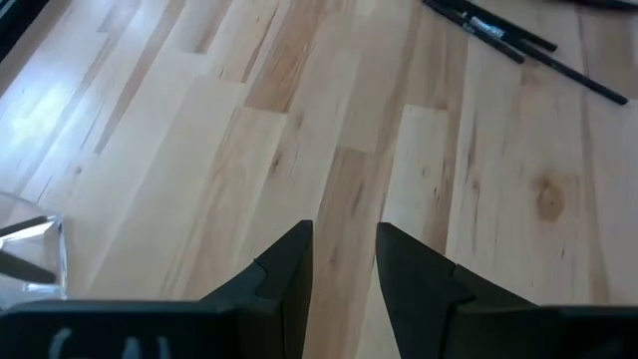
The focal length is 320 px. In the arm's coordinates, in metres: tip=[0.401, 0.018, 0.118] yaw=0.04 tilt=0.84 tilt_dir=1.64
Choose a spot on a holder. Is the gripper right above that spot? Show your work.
Holder: pixel (35, 250)
Where the gripper would land: (344, 292)
Gap right in the picture: about -0.209 m
Gap up in the picture: about 0.026 m
Picture right, in the arm's axes = (cos(yaw), sin(yaw)) = (cos(0.04), sin(0.04)) = (0.999, 0.040)
Picture up, in the arm's axes = (-sin(yaw), cos(yaw)) = (-0.040, 0.999)
Move = gap right * picture right + gap up * picture up = -0.209 * (0.999, 0.040) + 0.026 * (-0.040, 0.999) = (-0.210, 0.018) m
Target = tip + move = (0.401, 0.018) + (-0.210, 0.018) = (0.191, 0.036) m
Distance to move = sqrt((-0.210)^2 + 0.018^2) = 0.211 m
Lined up (within 0.02 m)? 0.211 >= 0.02, so no
